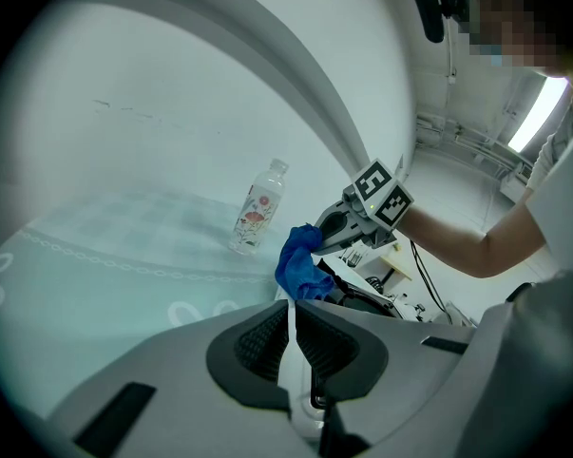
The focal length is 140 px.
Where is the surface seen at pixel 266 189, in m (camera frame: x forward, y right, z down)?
(0.294, -0.042, -0.083)

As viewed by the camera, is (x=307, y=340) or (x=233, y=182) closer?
(x=307, y=340)

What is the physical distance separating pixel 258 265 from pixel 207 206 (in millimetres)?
340

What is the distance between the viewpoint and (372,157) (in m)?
1.026

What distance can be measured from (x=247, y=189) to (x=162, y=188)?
374 millimetres

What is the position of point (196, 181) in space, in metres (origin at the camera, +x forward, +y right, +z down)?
(0.516, -0.367, -0.191)

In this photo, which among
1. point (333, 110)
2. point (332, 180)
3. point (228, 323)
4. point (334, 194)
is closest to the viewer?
point (228, 323)

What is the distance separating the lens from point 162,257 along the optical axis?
20.1cm

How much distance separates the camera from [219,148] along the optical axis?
1.663 feet

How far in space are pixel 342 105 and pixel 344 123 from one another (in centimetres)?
15.3

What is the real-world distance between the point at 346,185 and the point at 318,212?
41.7 centimetres

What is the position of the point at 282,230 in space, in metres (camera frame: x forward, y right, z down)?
(0.690, -0.018, 0.007)

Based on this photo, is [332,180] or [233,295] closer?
[233,295]

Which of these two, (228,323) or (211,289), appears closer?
(228,323)

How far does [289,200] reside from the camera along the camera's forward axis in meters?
0.900

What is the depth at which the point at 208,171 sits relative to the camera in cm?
52.7

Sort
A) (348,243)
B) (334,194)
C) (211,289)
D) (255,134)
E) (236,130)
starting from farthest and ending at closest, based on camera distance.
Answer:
(334,194) → (255,134) → (236,130) → (348,243) → (211,289)

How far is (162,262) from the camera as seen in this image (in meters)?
0.195

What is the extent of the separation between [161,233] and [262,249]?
0.262 m

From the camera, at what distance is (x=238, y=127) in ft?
1.656

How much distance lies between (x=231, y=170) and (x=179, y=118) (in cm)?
29.3

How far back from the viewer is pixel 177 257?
221 millimetres
